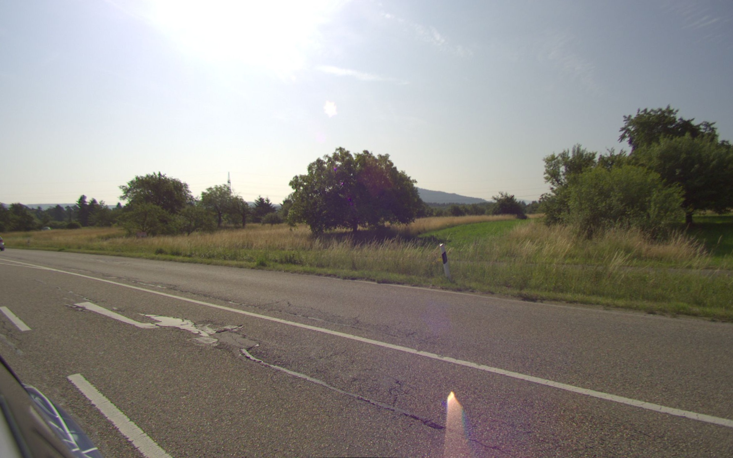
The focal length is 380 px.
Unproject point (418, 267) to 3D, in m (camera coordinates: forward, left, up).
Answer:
(11.58, -1.76, -1.18)

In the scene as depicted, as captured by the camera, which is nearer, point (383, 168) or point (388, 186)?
point (388, 186)

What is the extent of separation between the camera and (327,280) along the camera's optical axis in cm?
1050

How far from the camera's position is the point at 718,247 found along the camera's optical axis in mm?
17141

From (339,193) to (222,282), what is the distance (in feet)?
66.4

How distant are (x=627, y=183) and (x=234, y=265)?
18048 mm

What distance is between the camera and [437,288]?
341 inches

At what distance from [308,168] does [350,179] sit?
4384 mm

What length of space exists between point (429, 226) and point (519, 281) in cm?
2948

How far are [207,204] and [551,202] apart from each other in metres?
58.0

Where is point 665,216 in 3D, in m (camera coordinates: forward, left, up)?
(15.18, -12.17, 0.41)

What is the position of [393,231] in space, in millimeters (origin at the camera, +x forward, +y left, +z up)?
(32672, -2836, -341)

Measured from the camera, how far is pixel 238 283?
10.6 meters

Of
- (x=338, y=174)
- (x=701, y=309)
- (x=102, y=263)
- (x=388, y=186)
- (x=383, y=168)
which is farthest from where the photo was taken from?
(x=383, y=168)

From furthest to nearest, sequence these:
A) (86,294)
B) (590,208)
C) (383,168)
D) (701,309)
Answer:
1. (383,168)
2. (590,208)
3. (86,294)
4. (701,309)

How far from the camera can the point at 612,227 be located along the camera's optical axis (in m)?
17.8

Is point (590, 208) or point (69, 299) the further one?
point (590, 208)

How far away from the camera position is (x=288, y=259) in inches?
610

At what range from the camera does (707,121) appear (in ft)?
120

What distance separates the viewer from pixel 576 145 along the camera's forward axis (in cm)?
2733

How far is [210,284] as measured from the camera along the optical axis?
34.5 feet

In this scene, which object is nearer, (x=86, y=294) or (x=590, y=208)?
(x=86, y=294)

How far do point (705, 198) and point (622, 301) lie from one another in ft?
82.6
